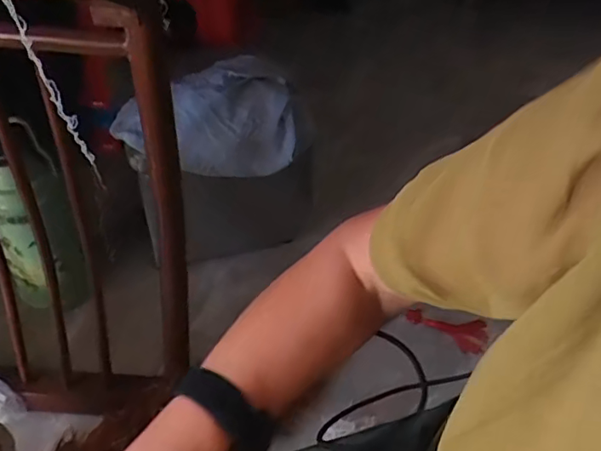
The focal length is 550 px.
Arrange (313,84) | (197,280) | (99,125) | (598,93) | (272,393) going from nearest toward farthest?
1. (598,93)
2. (272,393)
3. (197,280)
4. (99,125)
5. (313,84)

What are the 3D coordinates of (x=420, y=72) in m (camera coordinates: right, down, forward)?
(0.292, -0.373, 1.346)

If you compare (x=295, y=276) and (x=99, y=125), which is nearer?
(x=295, y=276)

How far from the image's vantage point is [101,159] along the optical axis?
111.9cm

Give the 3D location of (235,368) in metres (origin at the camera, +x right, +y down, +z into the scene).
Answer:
(-0.040, 0.087, 0.336)

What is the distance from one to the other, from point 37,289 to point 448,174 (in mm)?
805

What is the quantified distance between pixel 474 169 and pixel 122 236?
1.05 meters

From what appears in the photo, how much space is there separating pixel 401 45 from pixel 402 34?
5.7 centimetres

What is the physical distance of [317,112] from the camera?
5.337 ft

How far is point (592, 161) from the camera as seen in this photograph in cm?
23.0

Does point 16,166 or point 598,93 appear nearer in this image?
point 598,93

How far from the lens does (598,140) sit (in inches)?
8.94

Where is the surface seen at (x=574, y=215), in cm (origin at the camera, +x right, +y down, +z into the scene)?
(12.3, -0.4, 24.8)

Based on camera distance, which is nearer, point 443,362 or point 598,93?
point 598,93

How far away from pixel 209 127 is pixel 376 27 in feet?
1.63

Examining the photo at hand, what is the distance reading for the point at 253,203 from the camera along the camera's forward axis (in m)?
0.99

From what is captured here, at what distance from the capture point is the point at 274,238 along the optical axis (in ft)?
3.43

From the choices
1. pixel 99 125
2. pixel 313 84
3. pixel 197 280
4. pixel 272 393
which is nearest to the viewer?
pixel 272 393

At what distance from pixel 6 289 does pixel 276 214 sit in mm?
454

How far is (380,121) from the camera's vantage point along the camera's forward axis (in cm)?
163.3

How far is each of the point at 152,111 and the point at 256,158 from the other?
10.58 inches

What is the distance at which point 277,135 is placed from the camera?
0.82 m

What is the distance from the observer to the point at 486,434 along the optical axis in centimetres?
30.7
